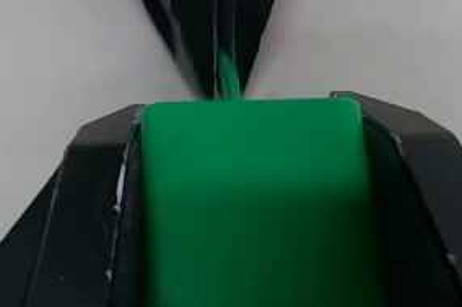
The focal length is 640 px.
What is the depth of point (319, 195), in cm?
7.6
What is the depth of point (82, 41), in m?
0.108
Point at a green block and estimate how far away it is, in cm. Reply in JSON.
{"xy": [257, 200], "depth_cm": 7.6}
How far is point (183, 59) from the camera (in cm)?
10.1
